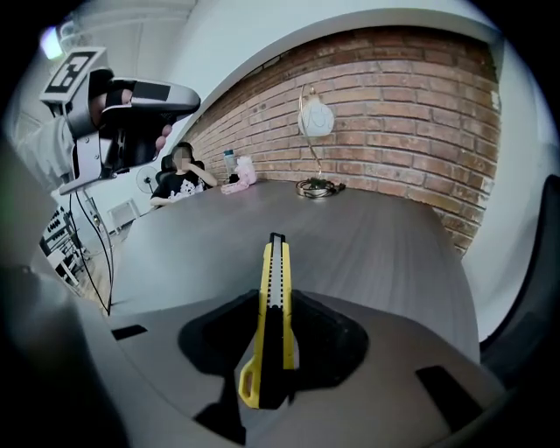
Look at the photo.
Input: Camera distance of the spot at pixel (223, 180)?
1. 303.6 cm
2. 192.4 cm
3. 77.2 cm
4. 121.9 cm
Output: 4. 121.9 cm
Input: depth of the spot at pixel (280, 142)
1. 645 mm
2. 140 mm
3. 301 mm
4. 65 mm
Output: 1. 645 mm
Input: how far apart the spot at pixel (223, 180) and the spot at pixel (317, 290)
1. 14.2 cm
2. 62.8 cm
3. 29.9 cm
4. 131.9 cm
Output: 4. 131.9 cm
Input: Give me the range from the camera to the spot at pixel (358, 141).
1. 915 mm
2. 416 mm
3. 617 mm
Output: 2. 416 mm
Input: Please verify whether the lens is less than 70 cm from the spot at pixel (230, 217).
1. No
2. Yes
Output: 2. Yes
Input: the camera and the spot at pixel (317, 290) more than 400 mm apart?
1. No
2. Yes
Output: 1. No
